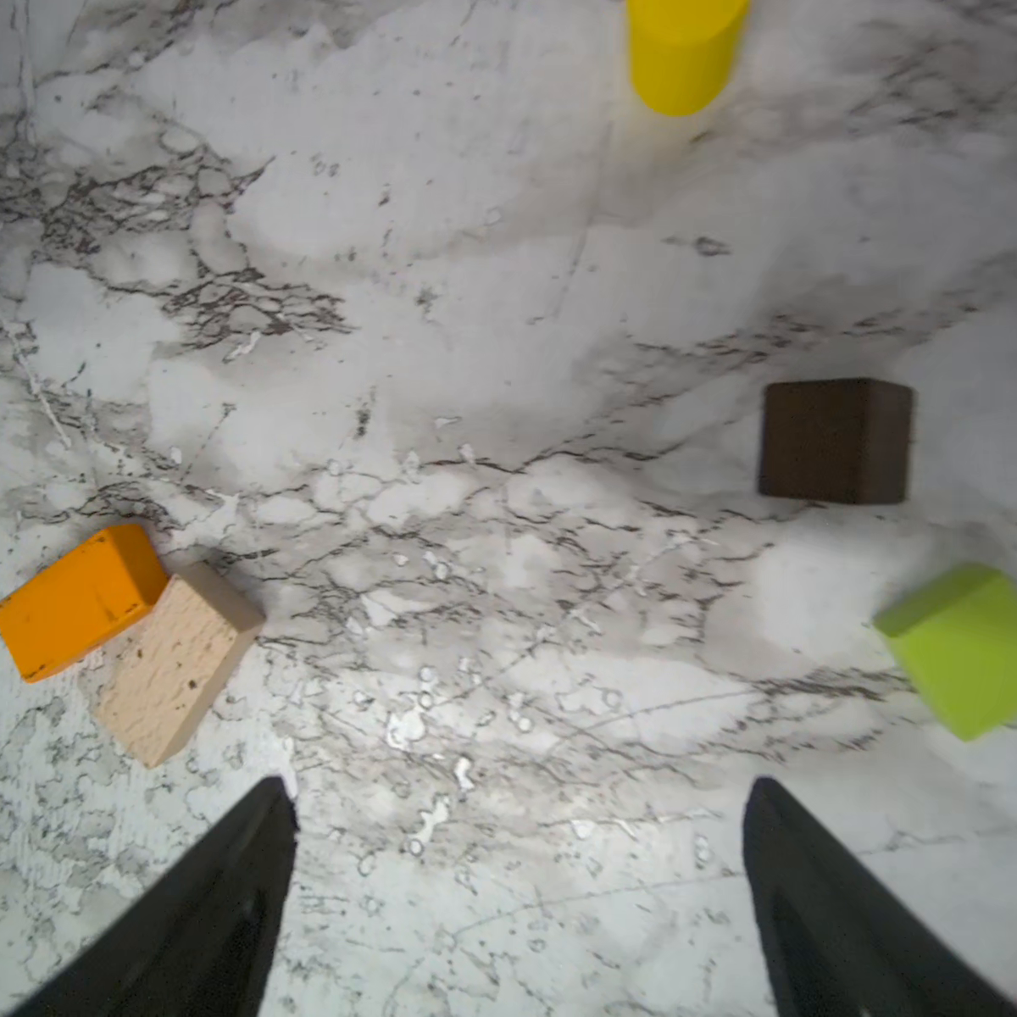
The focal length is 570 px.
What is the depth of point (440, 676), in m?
0.18
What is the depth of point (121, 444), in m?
0.20
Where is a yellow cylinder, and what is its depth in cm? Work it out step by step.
Pixel: (683, 33)
Opposite edges: (630, 58), (733, 58)
Apparent size = 733 − 630 = 103 px
True size ≈ 2.5 cm
Depth = focal length × true size ÷ apparent size = 570 × 2.5 ÷ 103 = 13.8 cm
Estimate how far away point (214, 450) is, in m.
0.20
